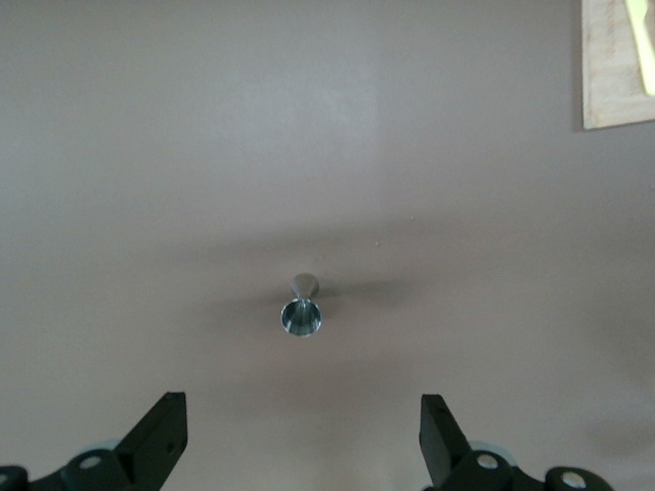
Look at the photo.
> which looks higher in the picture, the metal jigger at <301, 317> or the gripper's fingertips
the metal jigger at <301, 317>
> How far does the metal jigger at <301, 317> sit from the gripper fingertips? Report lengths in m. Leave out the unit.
0.321
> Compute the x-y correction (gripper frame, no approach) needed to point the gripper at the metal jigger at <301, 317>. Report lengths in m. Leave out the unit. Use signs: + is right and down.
-0.026, 0.048
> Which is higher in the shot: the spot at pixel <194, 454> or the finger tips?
the finger tips
